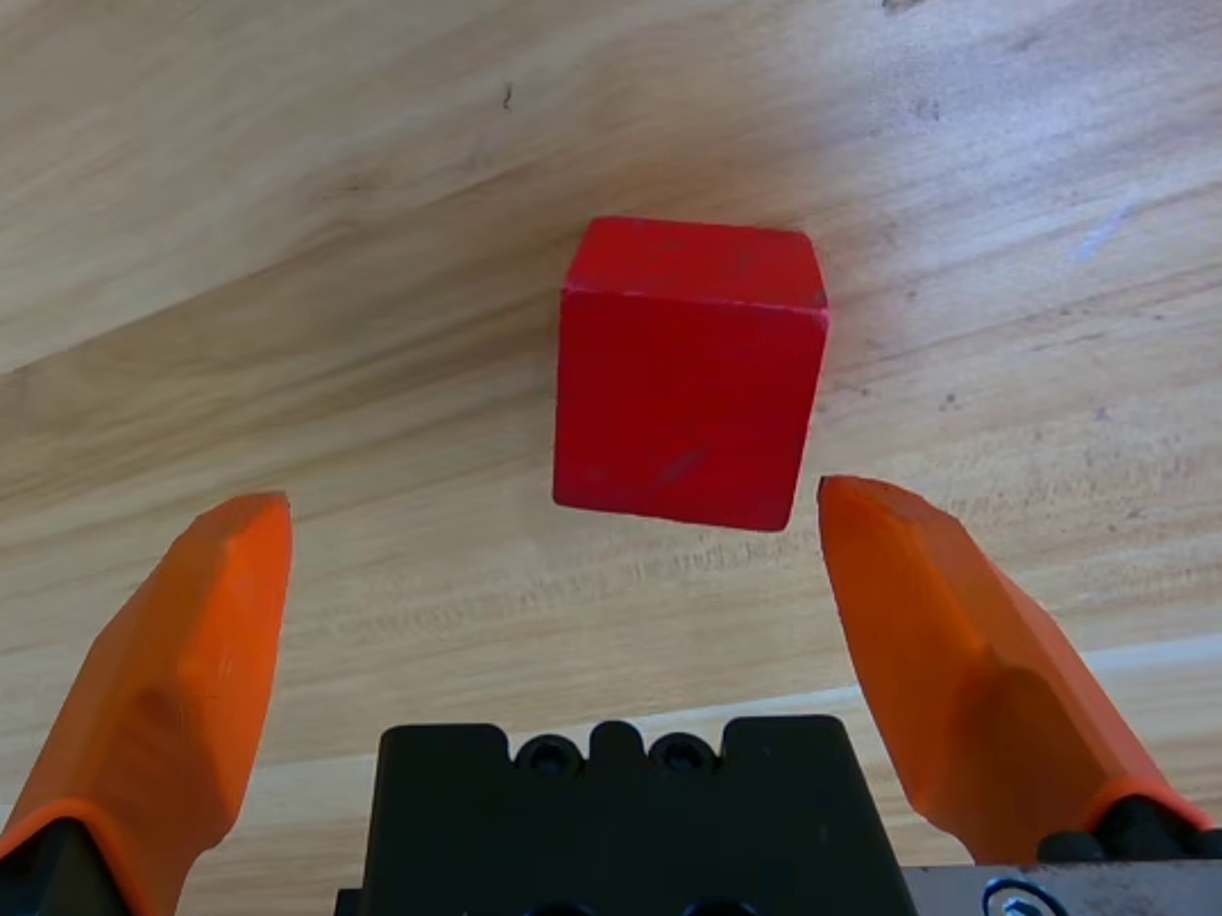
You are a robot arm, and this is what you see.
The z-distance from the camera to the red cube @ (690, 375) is 13.6 cm.
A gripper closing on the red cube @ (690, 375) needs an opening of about 3.9 cm.
